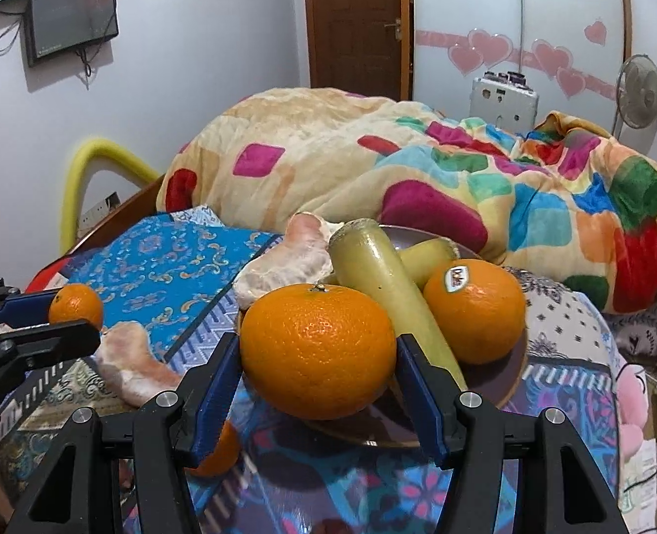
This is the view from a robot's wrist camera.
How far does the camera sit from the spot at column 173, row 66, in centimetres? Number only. 114.2
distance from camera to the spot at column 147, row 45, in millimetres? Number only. 938
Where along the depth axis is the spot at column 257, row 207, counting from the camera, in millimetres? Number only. 482
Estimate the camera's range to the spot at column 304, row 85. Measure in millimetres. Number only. 2437
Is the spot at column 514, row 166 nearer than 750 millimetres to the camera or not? Yes.
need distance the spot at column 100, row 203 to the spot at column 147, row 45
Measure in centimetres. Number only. 76.8
